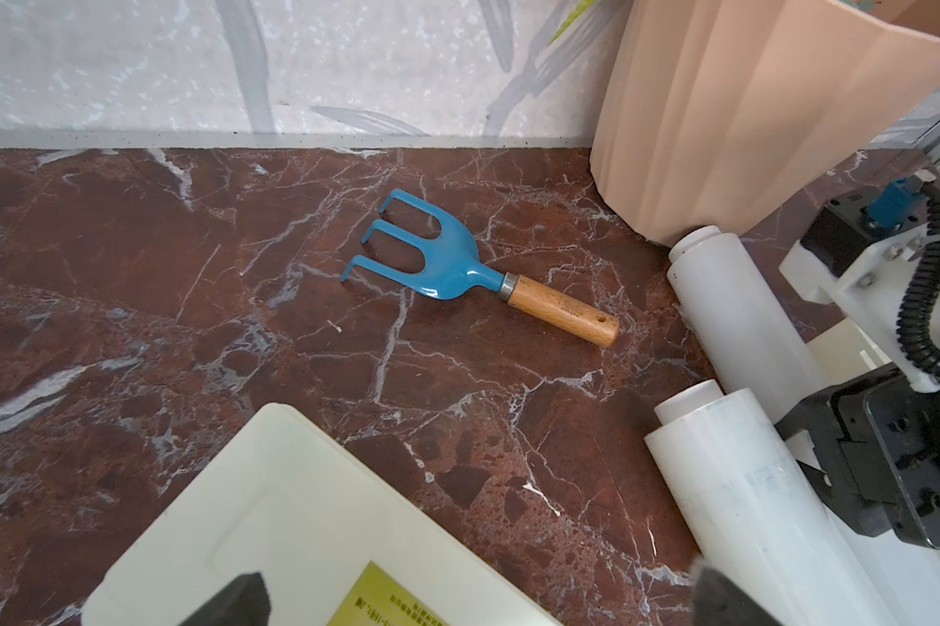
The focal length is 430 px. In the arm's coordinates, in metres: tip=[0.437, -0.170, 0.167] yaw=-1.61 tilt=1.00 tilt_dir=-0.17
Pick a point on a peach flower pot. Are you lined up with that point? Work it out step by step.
Peach flower pot: pixel (762, 104)
Going straight down, the gripper lands at: (439, 600)
Offset right in the picture: about 0.170 m
Offset up in the picture: about 0.235 m
Picture right, in the arm's axes = (cos(yaw), sin(yaw)) = (cos(-1.61), sin(-1.61)) = (-0.039, -0.999)
Picture up, in the arm's axes = (-sin(yaw), cos(yaw)) = (0.999, -0.039)
Move = offset right * picture right + offset up * picture up = 0.170 * (-0.039, -0.999) + 0.235 * (0.999, -0.039) = (0.228, -0.179) m
New position = tip + move = (0.437, -0.170) + (0.228, -0.179) = (0.665, -0.349) m
Distance to move = sqrt(0.228^2 + (-0.179)^2) = 0.290 m
Lined up (within 0.02 m)? 0.290 >= 0.02, so no
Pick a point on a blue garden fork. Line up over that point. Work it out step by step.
Blue garden fork: pixel (461, 273)
Going straight down, the gripper lands at: (439, 600)
Offset right in the picture: about 0.016 m
Offset up in the picture: about 0.188 m
Picture right, in the arm's axes = (cos(yaw), sin(yaw)) = (cos(-1.61), sin(-1.61)) = (-0.039, -0.999)
Picture up, in the arm's axes = (-sin(yaw), cos(yaw)) = (0.999, -0.039)
Move = offset right * picture right + offset up * picture up = 0.016 * (-0.039, -0.999) + 0.188 * (0.999, -0.039) = (0.187, -0.023) m
New position = tip + move = (0.437, -0.170) + (0.187, -0.023) = (0.624, -0.193) m
Distance to move = sqrt(0.187^2 + (-0.023)^2) = 0.188 m
Lined up before moving (within 0.02 m)? 0.188 >= 0.02, so no
